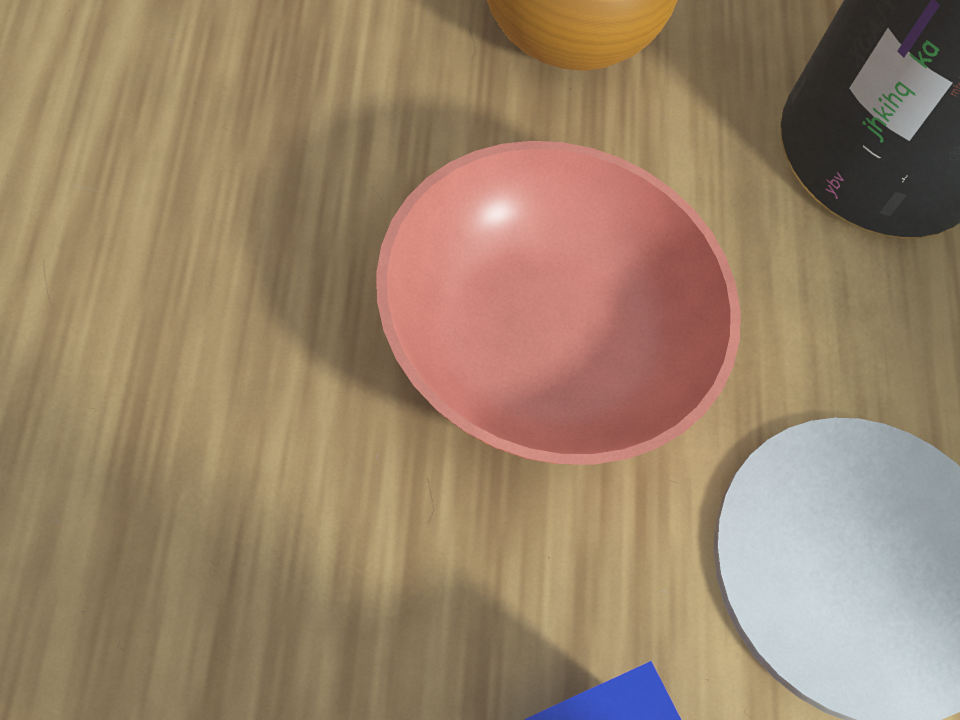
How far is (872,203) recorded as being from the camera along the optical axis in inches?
16.34

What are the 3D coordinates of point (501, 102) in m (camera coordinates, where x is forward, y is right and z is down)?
(0.433, 0.007, -0.087)

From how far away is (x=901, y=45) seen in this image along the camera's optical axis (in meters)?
0.367

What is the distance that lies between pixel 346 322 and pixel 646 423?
0.309 feet

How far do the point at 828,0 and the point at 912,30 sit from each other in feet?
0.410

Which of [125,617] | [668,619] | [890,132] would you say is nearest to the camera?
[125,617]

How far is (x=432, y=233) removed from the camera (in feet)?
1.267

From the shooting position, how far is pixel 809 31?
1.542 feet

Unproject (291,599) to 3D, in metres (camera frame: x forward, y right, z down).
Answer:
(0.345, -0.051, 0.064)

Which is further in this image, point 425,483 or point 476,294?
point 476,294

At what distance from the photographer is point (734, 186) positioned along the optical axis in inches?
17.01

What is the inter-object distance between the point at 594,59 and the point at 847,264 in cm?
10.7

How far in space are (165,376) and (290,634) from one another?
84mm

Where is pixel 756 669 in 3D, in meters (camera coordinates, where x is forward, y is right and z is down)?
(0.356, 0.077, 0.086)

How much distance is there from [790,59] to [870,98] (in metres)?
0.081

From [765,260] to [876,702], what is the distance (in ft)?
0.473

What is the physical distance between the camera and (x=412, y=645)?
0.345 meters

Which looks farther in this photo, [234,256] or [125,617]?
[234,256]

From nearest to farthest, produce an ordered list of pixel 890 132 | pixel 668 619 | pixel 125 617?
pixel 125 617 → pixel 668 619 → pixel 890 132

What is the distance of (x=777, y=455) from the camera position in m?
0.383

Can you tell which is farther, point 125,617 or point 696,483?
point 696,483

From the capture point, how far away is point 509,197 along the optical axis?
398 mm

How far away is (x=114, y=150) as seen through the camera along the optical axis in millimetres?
401
